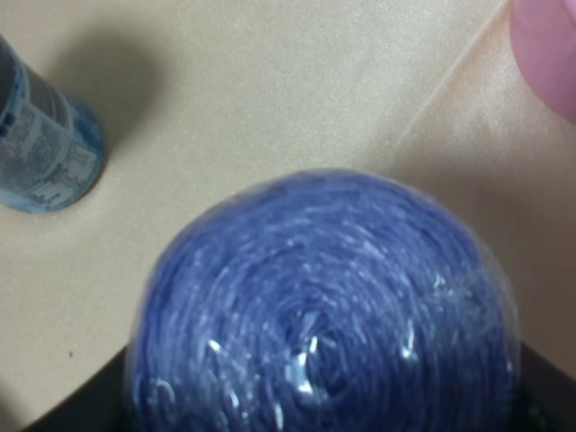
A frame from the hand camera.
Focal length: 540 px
Estimate the true distance between the surface at (445, 109) and the surface at (508, 205). Measure in centimetres.
4.3 cm.
Is the camera more than 4.1 cm away from the surface at (296, 328)? Reply YES or NO.
YES.
The surface at (445, 109) is how far from the camera, in centimetres?
20.7 cm.
Distance from camera: which is greater, the surface at (117, 308) or the surface at (275, 377)?
The surface at (117, 308).
Give me the depth of the surface at (423, 121). Measure in centimetres.
20.7 cm.
Need depth of the surface at (508, 205) from the camera. Measure in centimetres.
19.9 cm.
What's the depth of the surface at (310, 59) in this frame, in centimetres?
21.4 cm.
What distance is there between the surface at (423, 121) and the surface at (296, 328), in centimetres?
15.0 cm.
